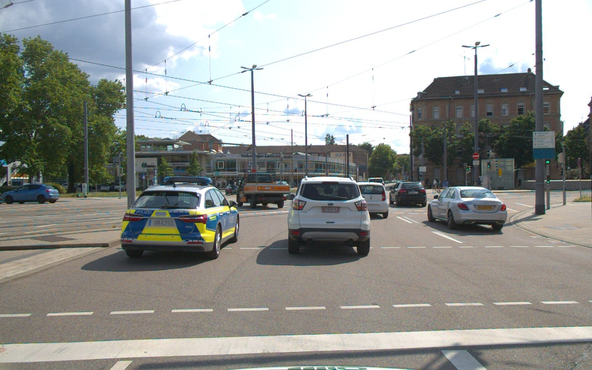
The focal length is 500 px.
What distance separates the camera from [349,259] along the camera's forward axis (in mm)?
10391

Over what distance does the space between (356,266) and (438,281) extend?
1918mm

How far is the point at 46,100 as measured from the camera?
61337 mm

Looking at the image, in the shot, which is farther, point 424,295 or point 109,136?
point 109,136

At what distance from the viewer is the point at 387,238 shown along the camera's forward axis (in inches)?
567

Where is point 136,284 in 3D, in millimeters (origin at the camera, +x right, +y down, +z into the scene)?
(-2562, 1516, 7745)

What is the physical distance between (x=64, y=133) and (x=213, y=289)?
204 ft

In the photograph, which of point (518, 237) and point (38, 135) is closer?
point (518, 237)

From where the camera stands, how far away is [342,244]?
35.0 ft

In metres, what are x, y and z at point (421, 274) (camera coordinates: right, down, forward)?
(2.06, 1.51, 8.50)

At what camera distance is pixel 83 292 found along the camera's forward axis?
6941 mm

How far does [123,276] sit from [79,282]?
32.8 inches

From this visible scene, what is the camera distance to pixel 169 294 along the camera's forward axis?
6.76 meters

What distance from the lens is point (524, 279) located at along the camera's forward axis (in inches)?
326

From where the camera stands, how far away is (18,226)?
59.4 feet

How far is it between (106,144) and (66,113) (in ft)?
27.2

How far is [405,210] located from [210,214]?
57.6 feet

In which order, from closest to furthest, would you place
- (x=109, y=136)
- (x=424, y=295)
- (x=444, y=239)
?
(x=424, y=295) → (x=444, y=239) → (x=109, y=136)

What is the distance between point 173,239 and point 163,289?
7.13 ft

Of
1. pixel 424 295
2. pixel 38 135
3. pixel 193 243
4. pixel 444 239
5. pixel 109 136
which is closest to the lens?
pixel 424 295

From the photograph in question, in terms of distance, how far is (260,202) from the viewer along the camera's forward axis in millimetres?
28085

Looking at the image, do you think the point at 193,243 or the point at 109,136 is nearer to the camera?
the point at 193,243

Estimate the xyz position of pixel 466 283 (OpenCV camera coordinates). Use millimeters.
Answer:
(2593, 1512, 7788)
